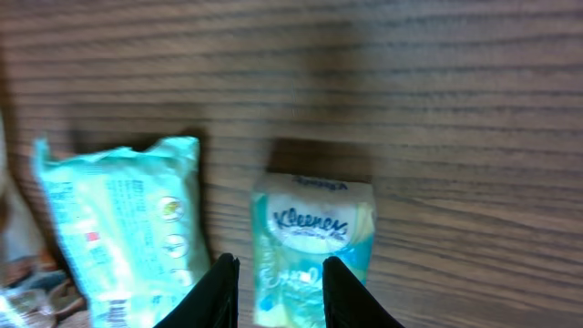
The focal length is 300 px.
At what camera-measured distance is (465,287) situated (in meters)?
0.154

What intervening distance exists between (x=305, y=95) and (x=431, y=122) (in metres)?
0.056

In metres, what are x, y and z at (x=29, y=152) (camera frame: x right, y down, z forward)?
(-0.144, -0.006, 0.163)

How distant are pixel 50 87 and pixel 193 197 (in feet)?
0.307

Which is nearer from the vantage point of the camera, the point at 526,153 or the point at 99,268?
the point at 526,153

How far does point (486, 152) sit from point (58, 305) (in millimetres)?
244

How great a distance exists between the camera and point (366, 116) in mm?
132

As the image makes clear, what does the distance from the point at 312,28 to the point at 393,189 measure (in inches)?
3.21

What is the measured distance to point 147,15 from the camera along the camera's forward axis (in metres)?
0.130

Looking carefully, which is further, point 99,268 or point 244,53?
point 99,268

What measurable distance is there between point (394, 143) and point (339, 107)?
30 mm

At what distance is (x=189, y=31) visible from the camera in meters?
0.130

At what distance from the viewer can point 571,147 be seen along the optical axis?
12.4 cm

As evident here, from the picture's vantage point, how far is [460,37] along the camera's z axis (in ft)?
0.382

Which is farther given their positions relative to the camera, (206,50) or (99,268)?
(99,268)

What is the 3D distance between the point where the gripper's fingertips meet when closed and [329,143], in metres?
0.064

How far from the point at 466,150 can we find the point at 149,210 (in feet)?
0.471

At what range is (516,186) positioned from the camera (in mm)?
133

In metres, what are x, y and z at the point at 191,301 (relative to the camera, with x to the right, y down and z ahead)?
(-0.021, 0.031, 0.065)

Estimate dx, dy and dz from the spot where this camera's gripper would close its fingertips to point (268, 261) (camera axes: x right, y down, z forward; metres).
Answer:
(-0.009, 0.009, 0.034)

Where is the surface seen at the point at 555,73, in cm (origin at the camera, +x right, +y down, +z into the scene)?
(10.6, -3.6, 11.6)

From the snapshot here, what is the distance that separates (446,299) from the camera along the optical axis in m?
0.158

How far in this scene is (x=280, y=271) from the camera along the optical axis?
0.419 ft

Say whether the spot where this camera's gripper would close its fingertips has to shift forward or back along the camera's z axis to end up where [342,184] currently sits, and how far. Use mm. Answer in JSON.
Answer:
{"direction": "forward", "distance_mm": 36}

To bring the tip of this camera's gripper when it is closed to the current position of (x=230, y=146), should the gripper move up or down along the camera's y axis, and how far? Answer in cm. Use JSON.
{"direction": "up", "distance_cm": 4.3}
